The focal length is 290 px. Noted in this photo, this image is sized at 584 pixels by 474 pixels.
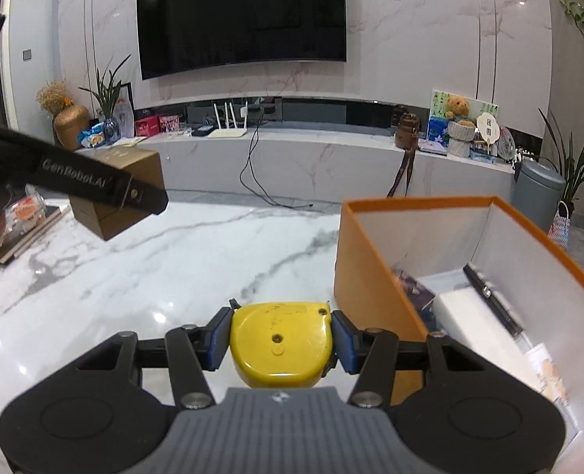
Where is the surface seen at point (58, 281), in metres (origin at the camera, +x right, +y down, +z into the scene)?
(-0.359, 0.065, 0.341)

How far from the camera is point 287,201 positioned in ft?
4.681

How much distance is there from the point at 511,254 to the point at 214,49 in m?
1.535

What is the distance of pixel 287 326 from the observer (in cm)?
11.9

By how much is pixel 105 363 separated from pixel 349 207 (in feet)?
0.745

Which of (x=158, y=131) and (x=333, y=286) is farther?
(x=158, y=131)

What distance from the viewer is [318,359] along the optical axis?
108 millimetres

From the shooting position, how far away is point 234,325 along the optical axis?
0.120 metres

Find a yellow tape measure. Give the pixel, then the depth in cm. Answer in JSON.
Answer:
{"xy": [282, 343], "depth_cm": 11.4}

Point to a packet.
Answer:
(22, 226)

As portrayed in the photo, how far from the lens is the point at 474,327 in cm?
23.7

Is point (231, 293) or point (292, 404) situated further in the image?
point (231, 293)

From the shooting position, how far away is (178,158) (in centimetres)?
148.1

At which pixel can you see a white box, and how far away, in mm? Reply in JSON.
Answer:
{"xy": [467, 308], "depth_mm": 258}

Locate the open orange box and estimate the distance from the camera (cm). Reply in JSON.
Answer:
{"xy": [369, 257], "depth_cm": 20.9}

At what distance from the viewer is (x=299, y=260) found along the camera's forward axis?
38.6cm

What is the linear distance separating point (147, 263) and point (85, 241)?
0.180 m

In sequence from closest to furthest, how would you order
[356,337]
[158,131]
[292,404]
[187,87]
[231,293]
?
[292,404] → [356,337] → [231,293] → [187,87] → [158,131]

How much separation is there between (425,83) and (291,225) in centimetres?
124.5

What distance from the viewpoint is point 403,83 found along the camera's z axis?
123.5 centimetres

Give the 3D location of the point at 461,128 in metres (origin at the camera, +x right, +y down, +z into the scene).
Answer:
(0.790, -0.510, 1.127)
